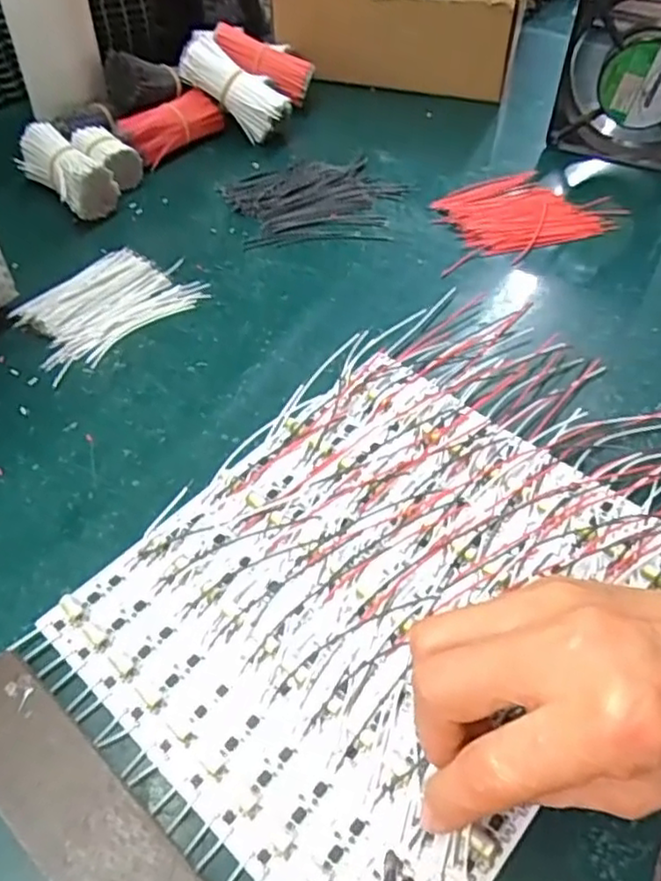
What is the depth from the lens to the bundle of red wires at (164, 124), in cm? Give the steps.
Edges: (132, 146), (214, 100)
True size parallel to the image plane ≈ 7.7 cm
Size in the image = √((214 − 132)² + (146 − 100)²) = 94 px
Focal length ≈ 670 px
Distance = focal length × true size / size in the image = 670 × 7.7 / 94 = 54.9 cm
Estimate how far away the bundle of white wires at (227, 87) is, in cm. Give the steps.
Edges: (186, 44), (277, 125)
True size parallel to the image plane ≈ 10.1 cm
Size in the image = √((277 − 186)² + (125 − 44)²) = 122 px
Distance = focal length × true size / size in the image = 670 × 10.1 / 122 = 55.5 cm
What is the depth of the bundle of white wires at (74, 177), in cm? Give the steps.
Edges: (21, 136), (115, 210)
True size parallel to the image plane ≈ 8.9 cm
Size in the image = √((115 − 21)² + (210 − 136)²) = 120 px
Distance = focal length × true size / size in the image = 670 × 8.9 / 120 = 49.7 cm
